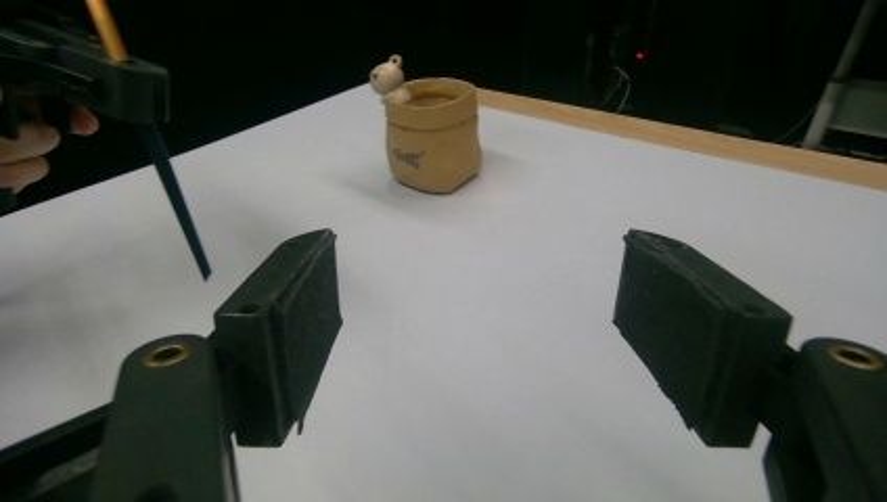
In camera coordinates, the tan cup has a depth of 14.1 inches.
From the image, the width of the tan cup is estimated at 2.9 inches.
